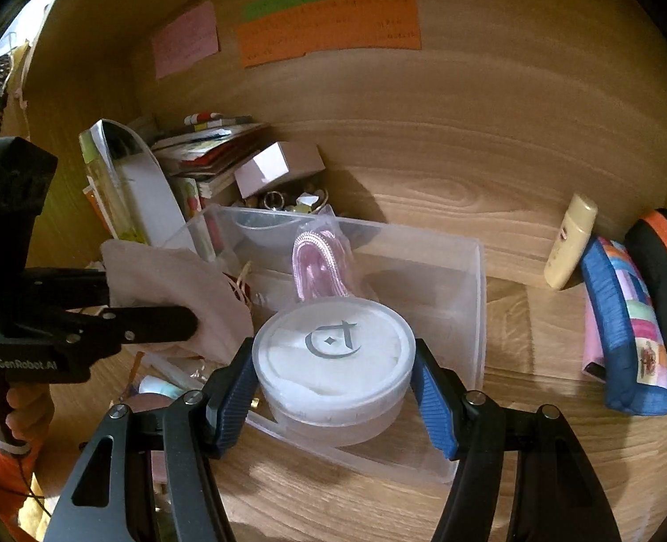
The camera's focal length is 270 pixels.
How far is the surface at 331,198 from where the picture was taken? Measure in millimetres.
Approx. 327 mm.

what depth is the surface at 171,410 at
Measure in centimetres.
Approx. 6.3 cm.

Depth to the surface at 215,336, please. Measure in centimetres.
Approx. 13.3 cm.

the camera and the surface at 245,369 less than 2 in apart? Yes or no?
No.

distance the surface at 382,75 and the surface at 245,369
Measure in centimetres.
Approx. 26.6 cm.

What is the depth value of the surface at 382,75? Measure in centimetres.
Approx. 21.1 cm.

